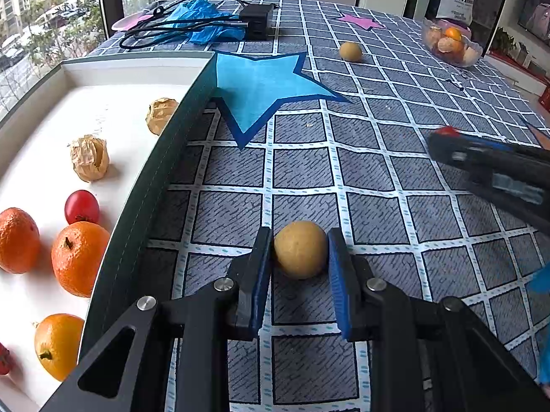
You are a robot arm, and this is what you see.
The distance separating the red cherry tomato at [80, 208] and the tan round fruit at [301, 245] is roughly 11.8 centimetres.
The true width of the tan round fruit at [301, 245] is 2.3 centimetres.
